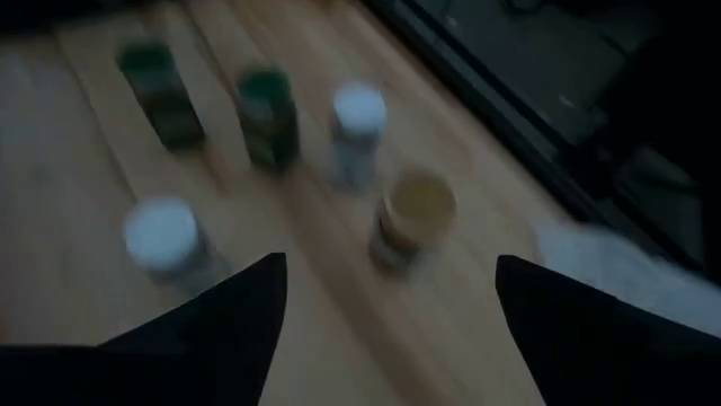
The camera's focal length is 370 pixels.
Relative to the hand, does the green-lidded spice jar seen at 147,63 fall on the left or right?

Left, as far as I can tell.

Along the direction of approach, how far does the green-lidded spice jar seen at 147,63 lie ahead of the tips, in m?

0.230 meters ahead.

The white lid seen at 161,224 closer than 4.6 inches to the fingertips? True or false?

False

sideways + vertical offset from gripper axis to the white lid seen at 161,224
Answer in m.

Go 0.147 meters left and 0.043 meters down.

